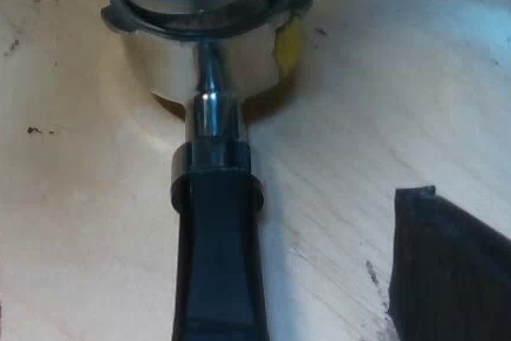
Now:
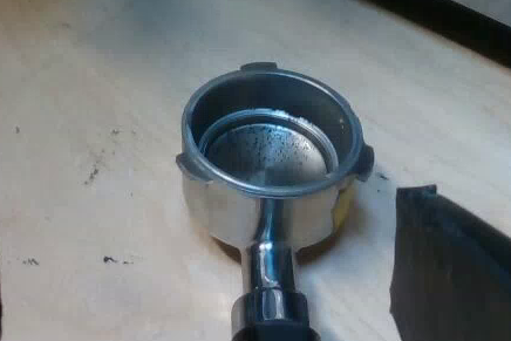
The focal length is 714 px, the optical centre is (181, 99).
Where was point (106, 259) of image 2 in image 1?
[30, 130]
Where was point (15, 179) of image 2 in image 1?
out of view
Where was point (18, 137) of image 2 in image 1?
out of view
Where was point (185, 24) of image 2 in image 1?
out of view
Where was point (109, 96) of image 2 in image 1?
out of view
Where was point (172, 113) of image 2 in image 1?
out of view
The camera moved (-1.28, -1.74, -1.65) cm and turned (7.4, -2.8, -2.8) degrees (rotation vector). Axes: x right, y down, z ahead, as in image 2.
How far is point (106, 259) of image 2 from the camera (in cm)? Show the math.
Match in image 1: (30, 130)
Lens distortion: small
With the camera's turn undone = (30, 130) rotated by (-7.4, 2.8, 2.8) degrees = (61, 216)
Parallax in x = 61 − 106 = -45 px
Pixels from centre = 61 − 181 = -120 px
Depth = (focal length × move right − pixels from centre × move ahead) / parallax = (714 × (-1.28) − (-120) × (-1.65)) / (-45) = (-913.92 − 198) / (-45) = -1111.92 / (-45) = 24.7 cm
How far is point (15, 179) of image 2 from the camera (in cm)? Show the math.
Match in image 1: out of view, so can't triangulate
Depth ≈ 27.5 cm
